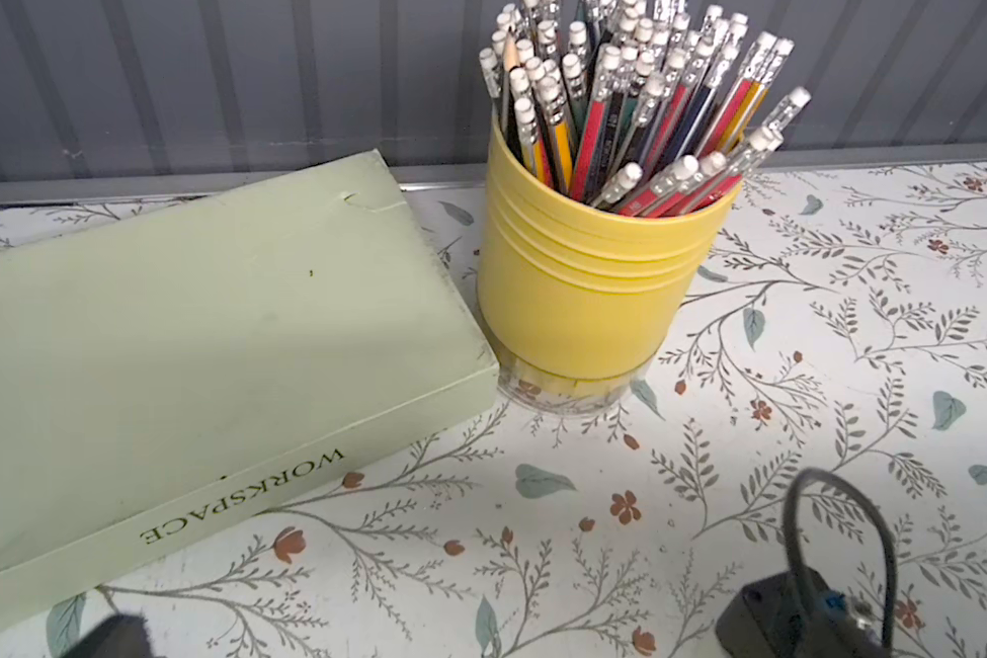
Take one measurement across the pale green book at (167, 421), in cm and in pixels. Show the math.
Real size ~ 17.9 cm
Endpoints: (82, 228), (216, 532)
Size in pixels = sqrt((216 - 82)**2 + (532 - 228)**2) = 332 px
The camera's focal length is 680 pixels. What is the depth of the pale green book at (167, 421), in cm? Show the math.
Depth = focal length * real size / size in pixels = 680 * 17.9 / 332 = 36.7 cm
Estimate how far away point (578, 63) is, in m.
0.274
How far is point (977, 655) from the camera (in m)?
0.326
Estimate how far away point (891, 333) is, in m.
0.448
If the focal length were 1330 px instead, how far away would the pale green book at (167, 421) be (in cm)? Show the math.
Depth = focal length * real size / size in pixels = 1330 * 17.9 / 332 = 71.7 cm
